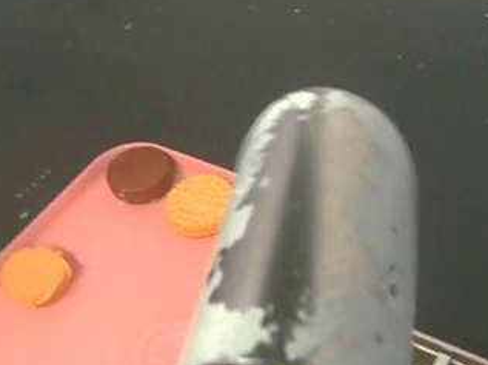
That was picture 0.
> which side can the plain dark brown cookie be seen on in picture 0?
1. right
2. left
2. left
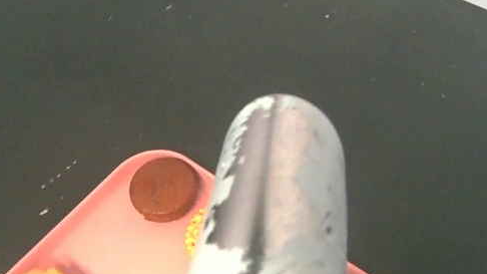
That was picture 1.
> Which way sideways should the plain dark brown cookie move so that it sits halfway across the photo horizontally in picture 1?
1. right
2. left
1. right
